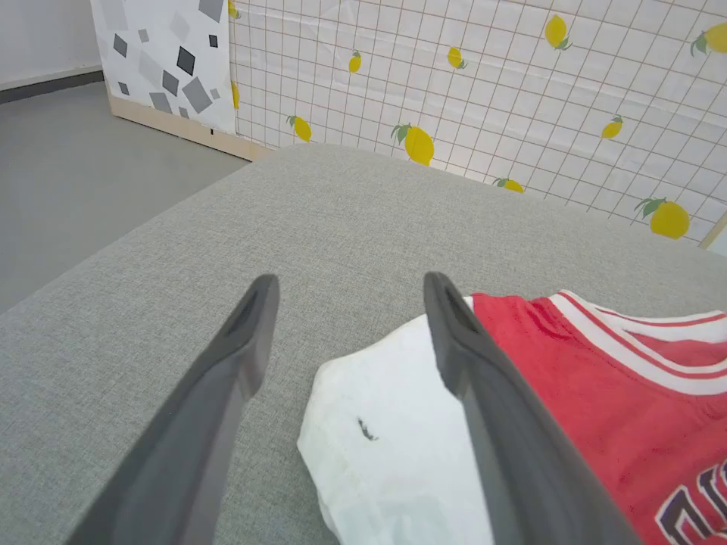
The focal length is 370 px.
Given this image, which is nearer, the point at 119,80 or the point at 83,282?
the point at 83,282

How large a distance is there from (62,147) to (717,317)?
1532 millimetres

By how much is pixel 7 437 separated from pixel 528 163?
0.972 m

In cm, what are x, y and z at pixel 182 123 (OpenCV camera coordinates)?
(-60.1, -49.9, 116.3)

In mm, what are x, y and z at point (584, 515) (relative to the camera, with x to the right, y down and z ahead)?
(30, 34, 53)

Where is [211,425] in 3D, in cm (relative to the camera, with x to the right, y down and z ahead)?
(-2.8, 2.8, 6.6)

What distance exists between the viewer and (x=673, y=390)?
0.725ft

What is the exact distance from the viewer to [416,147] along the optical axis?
3.117ft

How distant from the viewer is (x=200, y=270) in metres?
0.261

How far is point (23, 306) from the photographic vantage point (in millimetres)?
229

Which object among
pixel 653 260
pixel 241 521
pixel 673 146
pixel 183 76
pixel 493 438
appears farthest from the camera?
pixel 183 76

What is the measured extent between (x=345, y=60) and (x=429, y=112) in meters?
0.242

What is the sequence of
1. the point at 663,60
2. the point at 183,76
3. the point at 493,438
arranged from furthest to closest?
the point at 183,76, the point at 663,60, the point at 493,438

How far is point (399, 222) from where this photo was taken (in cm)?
33.7

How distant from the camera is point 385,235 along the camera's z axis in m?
0.318

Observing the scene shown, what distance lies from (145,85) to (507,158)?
44.89 inches

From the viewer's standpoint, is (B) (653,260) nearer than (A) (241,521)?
No

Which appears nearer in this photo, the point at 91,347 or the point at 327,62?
the point at 91,347

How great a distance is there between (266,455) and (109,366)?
105 mm

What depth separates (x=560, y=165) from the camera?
85.9 cm

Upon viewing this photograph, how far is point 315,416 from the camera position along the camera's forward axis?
177 millimetres

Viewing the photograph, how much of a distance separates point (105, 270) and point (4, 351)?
0.258 ft

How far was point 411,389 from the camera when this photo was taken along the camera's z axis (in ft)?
0.631
